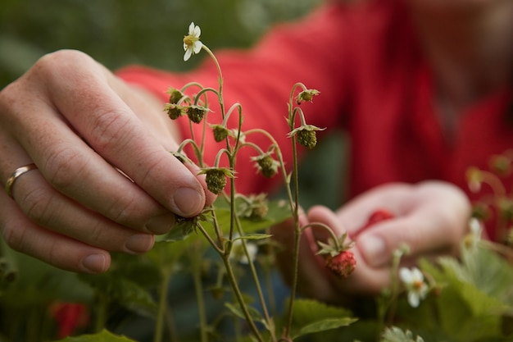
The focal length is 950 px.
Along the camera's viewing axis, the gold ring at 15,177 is 41.1 cm out.
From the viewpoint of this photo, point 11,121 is 41.8 cm away.
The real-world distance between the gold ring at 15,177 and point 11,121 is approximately 2.6 cm.
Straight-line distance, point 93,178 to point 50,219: 3.1 cm.
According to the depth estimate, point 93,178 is 39.0 cm from the camera.
